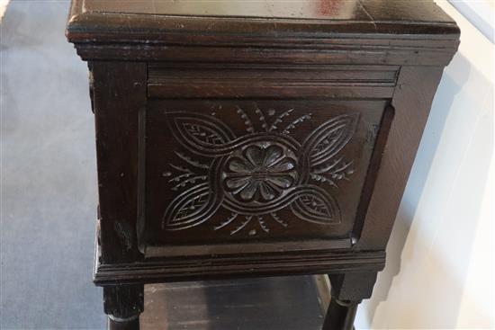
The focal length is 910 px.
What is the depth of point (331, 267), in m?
1.25
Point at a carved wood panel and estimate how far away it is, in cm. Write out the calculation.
Pixel: (256, 170)
Edge pixels: (146, 182), (369, 156)
Size in the image = sqrt((369 - 146)^2 + (182 - 156)^2) = 225 px
Actual size ≈ 28.0 cm
Distance = focal length * actual size / size in the image = 910 * 28.0 / 225 = 113.2 cm
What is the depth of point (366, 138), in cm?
113.6
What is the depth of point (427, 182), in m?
1.28
